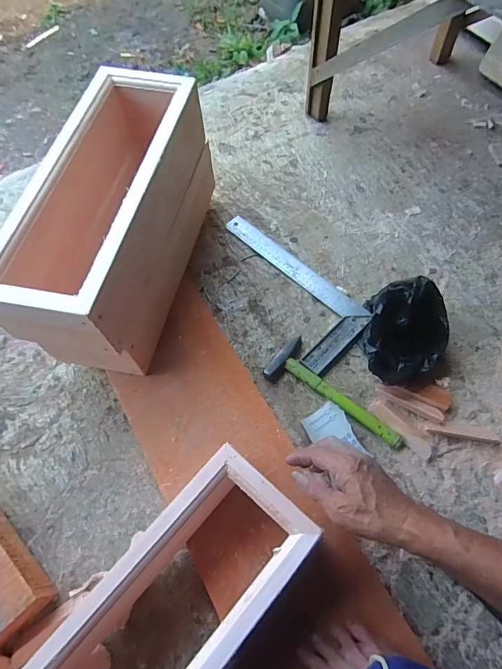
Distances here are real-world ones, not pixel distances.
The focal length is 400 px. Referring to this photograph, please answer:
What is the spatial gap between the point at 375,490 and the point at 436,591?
254 millimetres

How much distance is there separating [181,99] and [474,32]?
910mm

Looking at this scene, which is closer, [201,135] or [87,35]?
[201,135]

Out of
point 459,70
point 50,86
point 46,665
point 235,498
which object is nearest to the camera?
point 46,665

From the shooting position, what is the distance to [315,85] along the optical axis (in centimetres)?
89.1

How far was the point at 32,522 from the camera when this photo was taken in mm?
590

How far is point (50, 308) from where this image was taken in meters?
0.449

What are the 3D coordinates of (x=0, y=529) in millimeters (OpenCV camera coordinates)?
(-331, 260, 548)

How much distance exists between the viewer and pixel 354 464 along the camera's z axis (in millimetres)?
408

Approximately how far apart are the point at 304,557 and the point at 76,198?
1.825ft

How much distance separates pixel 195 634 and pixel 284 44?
1.410 meters

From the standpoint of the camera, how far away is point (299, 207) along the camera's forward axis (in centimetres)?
83.6

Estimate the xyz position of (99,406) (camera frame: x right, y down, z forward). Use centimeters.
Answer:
(-24.3, 11.7, 66.5)

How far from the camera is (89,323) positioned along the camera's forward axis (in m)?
0.468

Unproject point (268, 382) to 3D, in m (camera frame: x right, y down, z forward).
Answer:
(0.031, 0.080, 0.664)

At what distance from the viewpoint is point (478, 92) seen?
0.961 m

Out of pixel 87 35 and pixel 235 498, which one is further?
pixel 87 35

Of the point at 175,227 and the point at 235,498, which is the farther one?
the point at 175,227

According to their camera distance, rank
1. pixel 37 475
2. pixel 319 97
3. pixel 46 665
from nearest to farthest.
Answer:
pixel 46 665 → pixel 37 475 → pixel 319 97

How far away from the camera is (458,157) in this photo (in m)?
0.878

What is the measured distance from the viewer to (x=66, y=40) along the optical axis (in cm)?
135.7

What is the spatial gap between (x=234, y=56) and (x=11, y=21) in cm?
90.5

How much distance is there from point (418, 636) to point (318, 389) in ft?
1.150
